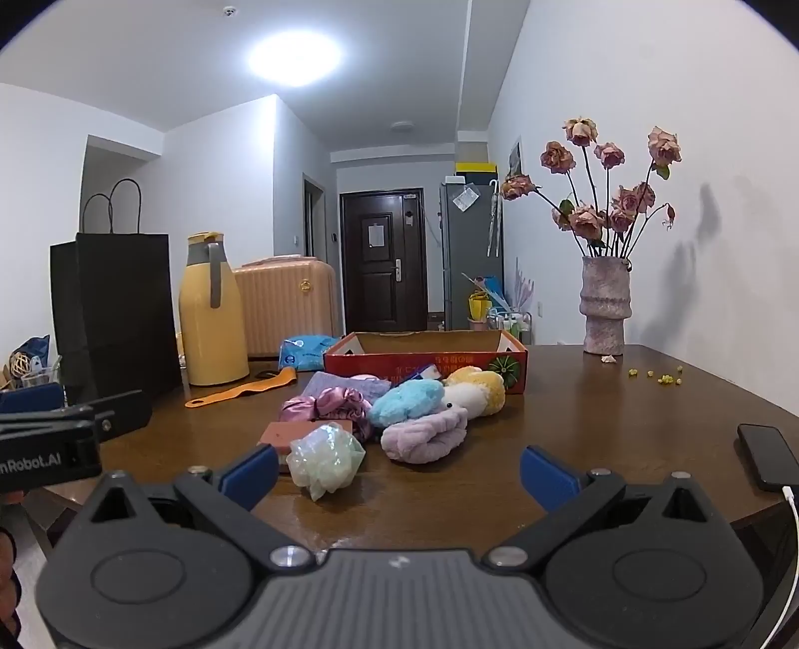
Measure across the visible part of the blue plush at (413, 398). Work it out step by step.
Real size ~ 9.0 cm
Opposite edges: (369, 412), (443, 390)
Size in pixels = sqrt((443 - 369)**2 + (412 - 390)**2) = 77 px
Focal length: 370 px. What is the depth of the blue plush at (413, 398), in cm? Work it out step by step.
Depth = focal length * real size / size in pixels = 370 * 9.0 / 77 = 43.2 cm
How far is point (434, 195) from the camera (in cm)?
469.8
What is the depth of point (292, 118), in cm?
305.1
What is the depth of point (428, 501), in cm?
31.5
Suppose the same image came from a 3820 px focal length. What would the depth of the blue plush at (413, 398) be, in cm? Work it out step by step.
Depth = focal length * real size / size in pixels = 3820 * 9.0 / 77 = 446.5 cm
